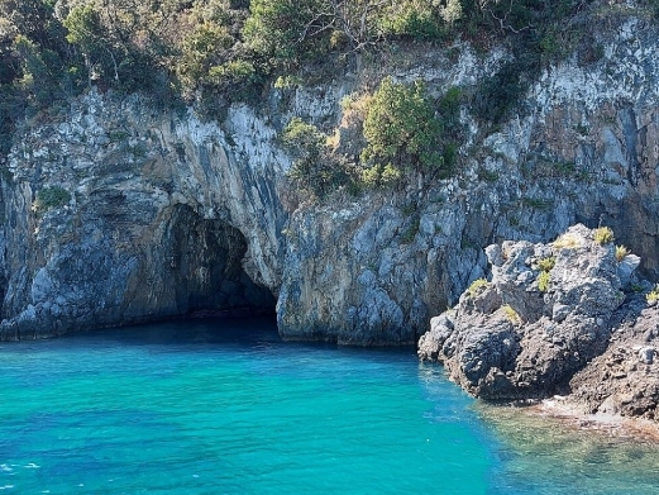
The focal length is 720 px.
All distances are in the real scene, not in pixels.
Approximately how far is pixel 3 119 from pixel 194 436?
31132 millimetres

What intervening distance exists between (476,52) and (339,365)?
17.6 metres

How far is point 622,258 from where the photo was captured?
91.5ft

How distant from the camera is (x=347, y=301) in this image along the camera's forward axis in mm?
36247

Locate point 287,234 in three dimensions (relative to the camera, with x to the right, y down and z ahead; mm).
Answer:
(-2189, -663, 37953)

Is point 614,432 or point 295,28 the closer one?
point 614,432

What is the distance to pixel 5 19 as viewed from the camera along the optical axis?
145 ft

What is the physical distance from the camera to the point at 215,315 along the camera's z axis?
49.9m

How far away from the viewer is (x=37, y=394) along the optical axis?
90.7ft

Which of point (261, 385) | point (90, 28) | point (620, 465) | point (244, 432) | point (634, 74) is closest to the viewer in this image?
point (620, 465)

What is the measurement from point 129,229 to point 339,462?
28.0 metres

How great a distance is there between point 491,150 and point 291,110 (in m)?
11.1

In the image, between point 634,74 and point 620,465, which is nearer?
point 620,465

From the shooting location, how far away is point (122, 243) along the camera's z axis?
44027mm

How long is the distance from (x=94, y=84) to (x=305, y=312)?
19085mm

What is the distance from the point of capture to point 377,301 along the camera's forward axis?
35.4 m

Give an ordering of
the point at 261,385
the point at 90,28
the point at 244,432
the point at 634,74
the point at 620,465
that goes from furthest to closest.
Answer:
the point at 90,28 → the point at 634,74 → the point at 261,385 → the point at 244,432 → the point at 620,465

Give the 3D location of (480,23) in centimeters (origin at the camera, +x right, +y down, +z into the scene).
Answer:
(784, -1165, 3756)

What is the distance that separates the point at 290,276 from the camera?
37829mm

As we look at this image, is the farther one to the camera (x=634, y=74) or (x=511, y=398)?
(x=634, y=74)

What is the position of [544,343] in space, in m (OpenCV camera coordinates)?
(7.63, 3.41, 25.59)

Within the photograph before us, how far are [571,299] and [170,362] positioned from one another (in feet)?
58.7
